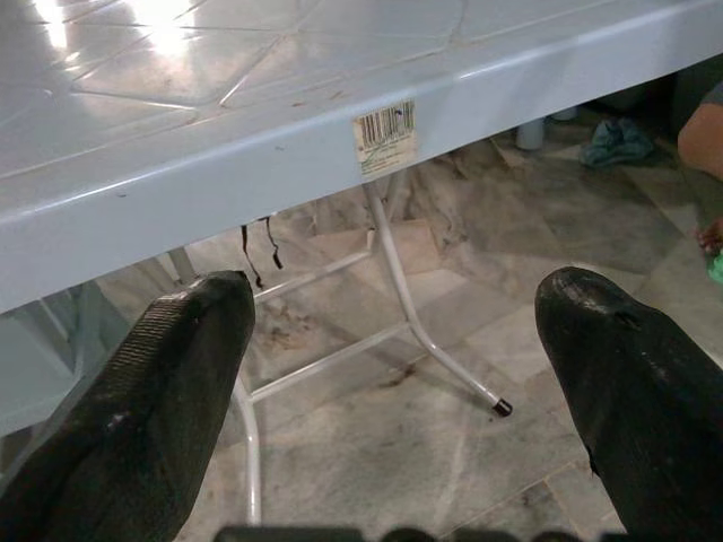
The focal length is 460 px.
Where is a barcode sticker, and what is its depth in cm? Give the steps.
Location: (383, 136)
Endpoints: (379, 110), (396, 169)
Apparent span = √((396 − 379)² + (169 − 110)²) = 61 px
True span ≈ 3.0 cm
Distance = focal length × true span ÷ apparent span = 460 × 3.0 ÷ 61 = 22.6 cm
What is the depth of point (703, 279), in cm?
105.2
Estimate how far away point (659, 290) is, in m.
1.05
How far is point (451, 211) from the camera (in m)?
1.34
